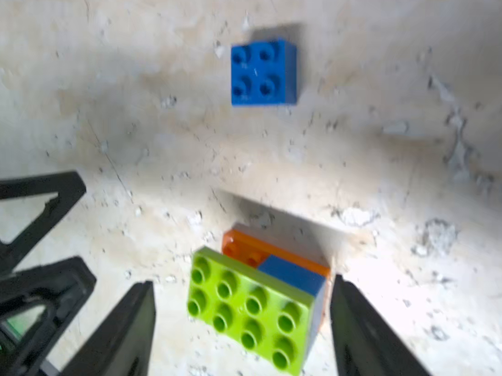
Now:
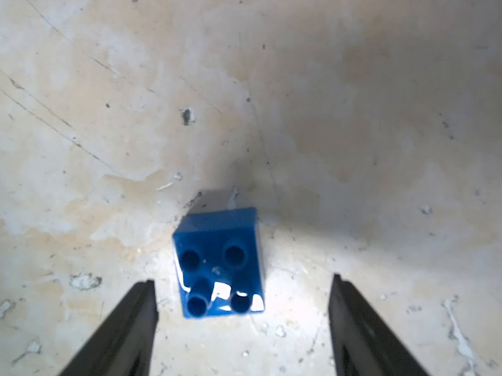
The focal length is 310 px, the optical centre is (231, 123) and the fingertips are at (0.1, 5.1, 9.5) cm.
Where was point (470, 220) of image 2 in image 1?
out of view
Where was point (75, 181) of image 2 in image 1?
[159, 38]
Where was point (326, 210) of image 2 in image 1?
[310, 7]
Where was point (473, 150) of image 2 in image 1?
out of view
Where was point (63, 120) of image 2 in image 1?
[151, 4]
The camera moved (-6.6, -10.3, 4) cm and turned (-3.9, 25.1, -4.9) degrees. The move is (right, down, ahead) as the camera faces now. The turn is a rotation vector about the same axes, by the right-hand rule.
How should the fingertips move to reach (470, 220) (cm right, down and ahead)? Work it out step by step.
Same point in image 1: out of view, so can't triangulate
Depth ≈ 12.2 cm
Right of the camera ≈ 9.4 cm
Down from the camera ≈ 3.6 cm
From the fingertips = (right, down, depth) - fingertips = (9.4, 3.6, 12.2) - (0.1, 5.1, 9.5) = (9.3, -1.5, 2.7) cm
Between the fingers? no
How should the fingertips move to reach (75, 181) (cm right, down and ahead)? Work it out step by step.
Same point in image 1: (159, 38)
Lens distortion: small
Corrected for the turn = (159, 38) rotated by (3.9, -25.1, 4.9) degrees = (-5, -23)
Parallax in y = -23 - 181 = -204 px
Pixels from centre = -23 - 123 = -146 px
Depth = (focal length · move down - pixels from centre · move ahead) / parallax = (310 · (-10.3) - (-146) · 4) / (-204) = (-3193 - (-584)) / (-204) = -2609 / (-204) = 12.8 cm
Right of the camera ≈ -6.5 cm
Down from the camera ≈ 2.2 cm
From the fingertips = (right, down, depth) - fingertips = (-6.5, 2.2, 12.8) - (0.1, 5.1, 9.5) = (-6.6, -2.9, 3.3) cm
Between the fingers? no
